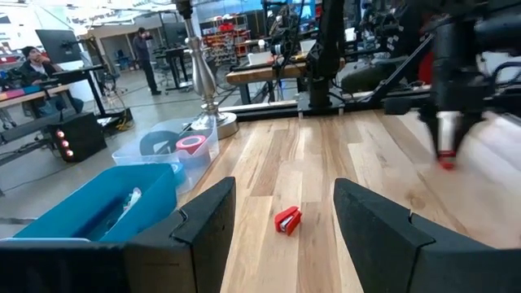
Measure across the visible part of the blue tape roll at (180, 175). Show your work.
True size ~ 3.8 cm
Opposite edges: (177, 163), (181, 183)
Size in pixels = sqrt((181 - 177)**2 + (183 - 163)**2) = 20 px
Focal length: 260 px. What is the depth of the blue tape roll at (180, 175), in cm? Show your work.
Distance from the camera = focal length * true size / size in pixels = 260 * 3.8 / 20 = 49.4 cm
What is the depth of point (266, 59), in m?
2.09
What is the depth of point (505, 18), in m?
0.32
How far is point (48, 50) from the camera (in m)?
3.24
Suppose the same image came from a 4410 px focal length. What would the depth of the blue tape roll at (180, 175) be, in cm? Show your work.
Distance from the camera = focal length * true size / size in pixels = 4410 * 3.8 / 20 = 837.9 cm
